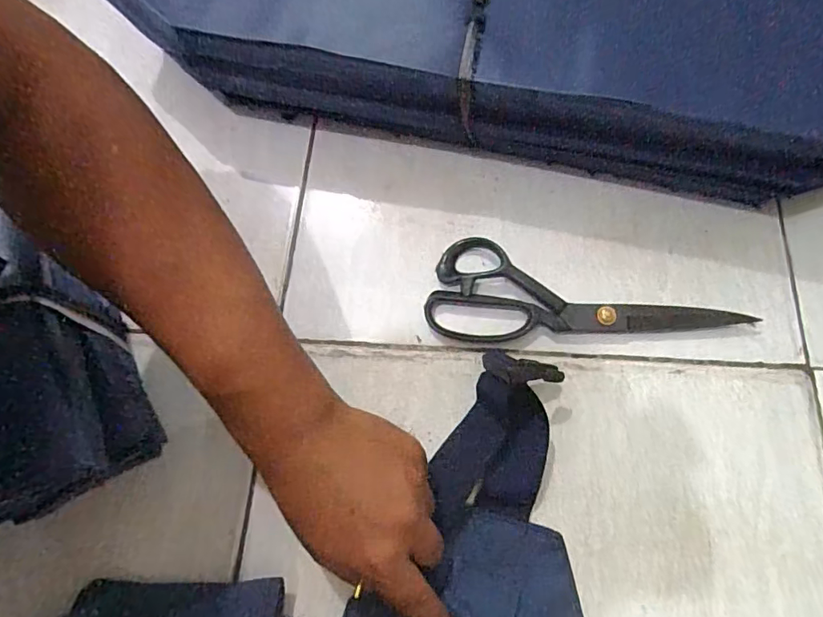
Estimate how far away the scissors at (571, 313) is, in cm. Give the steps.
Edges: (461, 241), (753, 323)
Actual size across the view ≈ 23.3 cm
Size in the image = √((753 - 461)² + (323 - 241)²) = 303 px
Focal length ≈ 510 px
Depth = focal length · actual size / size in the image = 510 · 23.3 / 303 = 39.2 cm
